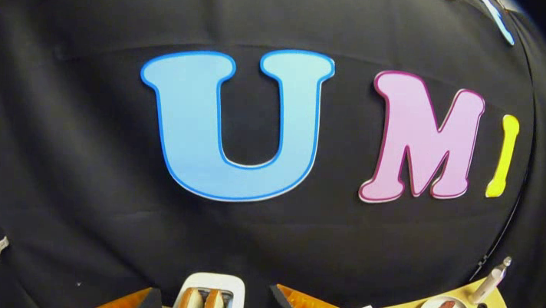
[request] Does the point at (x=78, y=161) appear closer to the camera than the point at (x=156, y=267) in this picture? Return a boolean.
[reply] true
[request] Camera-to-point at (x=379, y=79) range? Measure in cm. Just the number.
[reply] 40.9
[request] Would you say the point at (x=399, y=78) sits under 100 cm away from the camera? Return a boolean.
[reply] true
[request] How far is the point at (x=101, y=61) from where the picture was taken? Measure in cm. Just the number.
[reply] 33.8
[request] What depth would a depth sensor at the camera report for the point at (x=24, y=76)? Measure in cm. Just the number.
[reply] 28.4
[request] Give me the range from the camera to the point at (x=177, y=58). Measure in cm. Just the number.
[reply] 36.2
